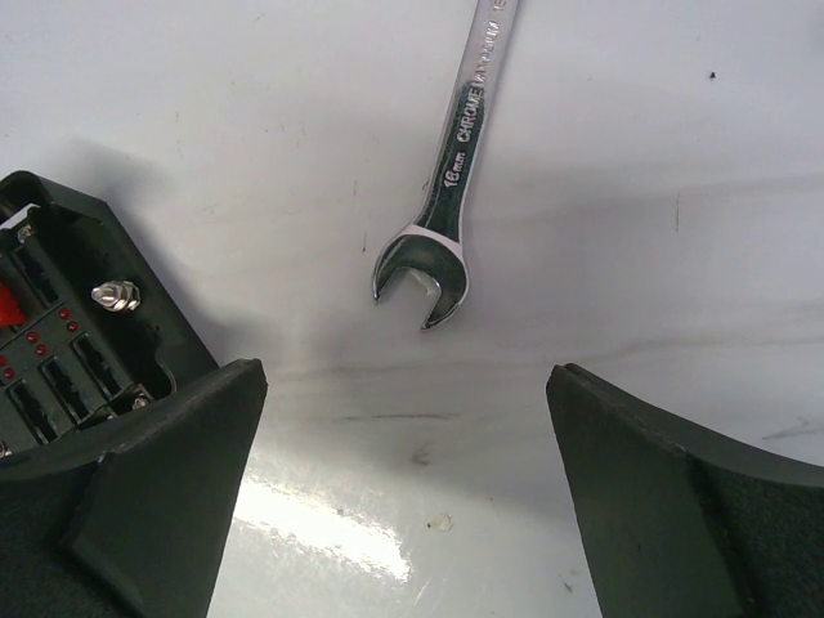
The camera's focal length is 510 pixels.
How far is the wrench from me, looking through this camera (centimeters)?
Approximately 17.1 cm
I'm aiming for the small red fuse located at column 13, row 316: left or right from here?
Left
Along the gripper's forward direction, how far do the fingertips have left to the small red fuse located at column 13, row 316 (centimeters)?
Approximately 1.7 cm
